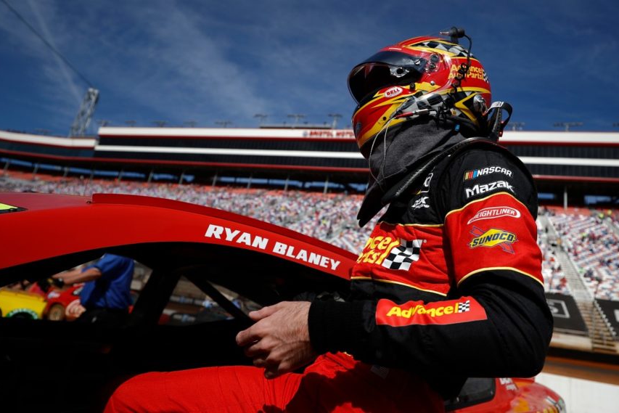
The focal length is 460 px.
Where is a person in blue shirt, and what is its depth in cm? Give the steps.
Position in the image: (103, 288)
Opposite edges: (104, 254), (104, 322)
Span in the image = 322 - 254 = 68 px
Physical span: about 52.0 cm
Distance = focal length * physical span / span in the image = 460 * 52.0 / 68 = 351.8 cm
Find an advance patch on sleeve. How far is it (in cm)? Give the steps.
Position in the image: (429, 312)
Opposite edges: (375, 314), (485, 311)
Span in the image = sqrt((485 - 375)^2 + (314 - 311)^2) = 110 px
Physical span: about 24.2 cm
Distance = focal length * physical span / span in the image = 460 * 24.2 / 110 = 101.2 cm
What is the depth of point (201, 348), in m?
2.081
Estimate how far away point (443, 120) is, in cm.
148.3
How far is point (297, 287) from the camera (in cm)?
184.1
